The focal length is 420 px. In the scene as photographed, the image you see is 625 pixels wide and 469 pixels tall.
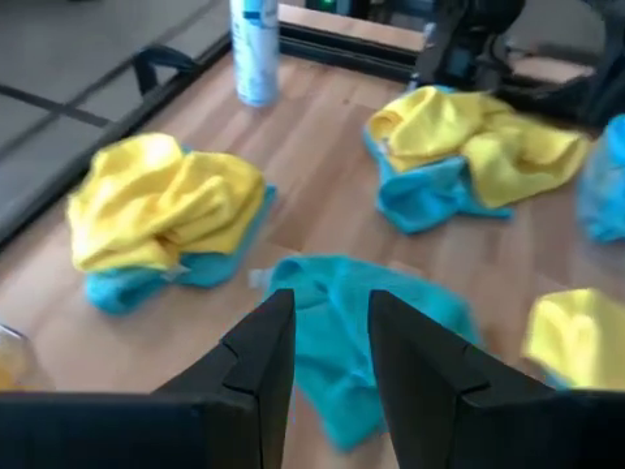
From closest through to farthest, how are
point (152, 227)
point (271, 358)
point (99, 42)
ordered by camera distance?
point (271, 358) < point (152, 227) < point (99, 42)

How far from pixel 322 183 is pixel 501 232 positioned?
210 millimetres

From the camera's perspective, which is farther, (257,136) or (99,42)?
(99,42)

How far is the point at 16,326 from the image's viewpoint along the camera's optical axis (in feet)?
1.199

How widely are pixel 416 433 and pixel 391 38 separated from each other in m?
0.784

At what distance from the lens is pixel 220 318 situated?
0.384 meters

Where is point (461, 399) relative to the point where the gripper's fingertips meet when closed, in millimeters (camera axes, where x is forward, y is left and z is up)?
(-51, -14, -3)

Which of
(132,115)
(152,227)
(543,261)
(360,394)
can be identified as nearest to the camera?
(360,394)

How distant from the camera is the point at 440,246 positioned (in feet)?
1.493

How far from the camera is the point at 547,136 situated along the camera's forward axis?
0.546 m

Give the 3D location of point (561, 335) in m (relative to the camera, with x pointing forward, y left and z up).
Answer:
(0.354, -0.207, -0.084)

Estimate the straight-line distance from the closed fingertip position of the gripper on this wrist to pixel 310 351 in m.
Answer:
0.251

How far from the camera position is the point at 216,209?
40.0 centimetres

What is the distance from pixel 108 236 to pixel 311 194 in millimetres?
225

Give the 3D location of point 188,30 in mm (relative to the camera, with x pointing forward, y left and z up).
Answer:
(2669, 798, 1304)

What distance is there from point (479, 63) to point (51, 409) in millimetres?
707

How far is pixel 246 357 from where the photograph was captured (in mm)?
68

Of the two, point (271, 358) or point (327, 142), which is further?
point (327, 142)

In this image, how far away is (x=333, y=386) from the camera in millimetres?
337

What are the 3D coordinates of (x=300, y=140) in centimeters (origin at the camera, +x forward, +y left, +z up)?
(56.2, 1.7, 12.5)

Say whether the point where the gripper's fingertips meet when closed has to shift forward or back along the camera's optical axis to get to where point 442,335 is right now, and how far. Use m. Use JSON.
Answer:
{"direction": "back", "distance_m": 0.032}

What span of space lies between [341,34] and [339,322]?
566mm

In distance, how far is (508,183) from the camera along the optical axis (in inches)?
19.30

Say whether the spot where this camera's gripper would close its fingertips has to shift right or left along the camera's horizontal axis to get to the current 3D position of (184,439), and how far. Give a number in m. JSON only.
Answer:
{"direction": "left", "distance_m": 0.017}

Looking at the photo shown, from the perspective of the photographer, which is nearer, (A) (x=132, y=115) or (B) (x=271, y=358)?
(B) (x=271, y=358)

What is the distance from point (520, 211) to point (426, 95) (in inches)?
7.29

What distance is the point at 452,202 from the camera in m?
0.471
